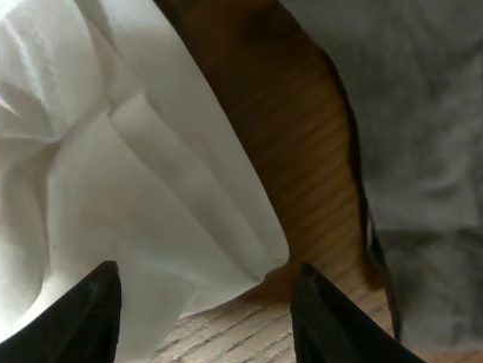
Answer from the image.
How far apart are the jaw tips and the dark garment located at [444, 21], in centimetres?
8.4 cm
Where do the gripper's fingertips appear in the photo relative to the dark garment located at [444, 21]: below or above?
below
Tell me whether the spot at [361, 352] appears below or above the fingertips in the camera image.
below
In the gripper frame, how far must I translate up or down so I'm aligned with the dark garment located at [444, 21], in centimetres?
up: 6.3 cm
